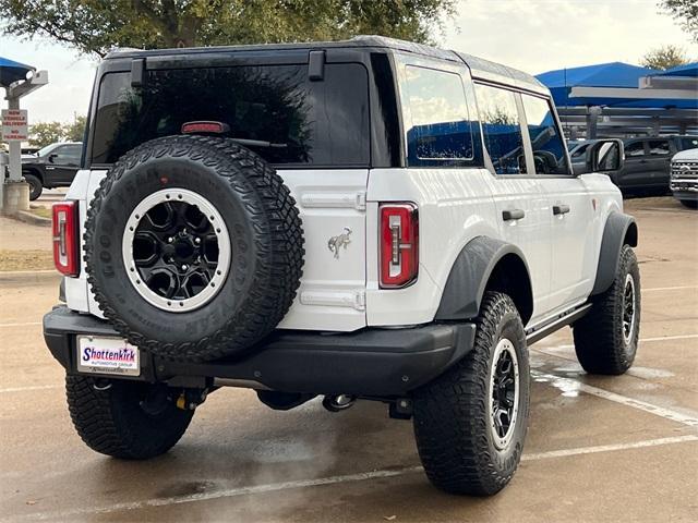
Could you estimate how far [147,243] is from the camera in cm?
381

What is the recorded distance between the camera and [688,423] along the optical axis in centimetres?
534

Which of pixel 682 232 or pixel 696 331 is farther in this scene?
pixel 682 232

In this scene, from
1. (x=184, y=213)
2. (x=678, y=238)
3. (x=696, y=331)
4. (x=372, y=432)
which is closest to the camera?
(x=184, y=213)

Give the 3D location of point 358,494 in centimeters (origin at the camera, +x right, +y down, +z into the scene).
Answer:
(4, 102, 428)

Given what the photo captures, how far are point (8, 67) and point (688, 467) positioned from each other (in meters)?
17.9

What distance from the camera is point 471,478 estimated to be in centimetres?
403

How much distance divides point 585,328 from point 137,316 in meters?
3.55

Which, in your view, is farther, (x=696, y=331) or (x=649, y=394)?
(x=696, y=331)

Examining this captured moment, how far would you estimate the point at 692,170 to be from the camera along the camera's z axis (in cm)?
2138

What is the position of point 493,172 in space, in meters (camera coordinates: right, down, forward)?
(0.69, -0.43, 4.68)

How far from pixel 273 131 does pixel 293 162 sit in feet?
0.56

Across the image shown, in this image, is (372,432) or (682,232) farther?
(682,232)

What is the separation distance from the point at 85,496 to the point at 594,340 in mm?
3485

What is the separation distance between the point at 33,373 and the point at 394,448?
2.94m

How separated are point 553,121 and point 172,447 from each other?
2993mm

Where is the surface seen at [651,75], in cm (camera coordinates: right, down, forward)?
(725, -445, 2339)

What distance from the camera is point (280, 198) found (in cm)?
371

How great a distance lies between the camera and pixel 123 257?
12.5 feet

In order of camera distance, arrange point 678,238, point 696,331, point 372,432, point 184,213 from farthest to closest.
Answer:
point 678,238 > point 696,331 > point 372,432 > point 184,213

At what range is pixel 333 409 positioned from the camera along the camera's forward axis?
4.36 meters

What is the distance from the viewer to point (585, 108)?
28938 millimetres

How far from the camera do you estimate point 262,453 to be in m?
4.92
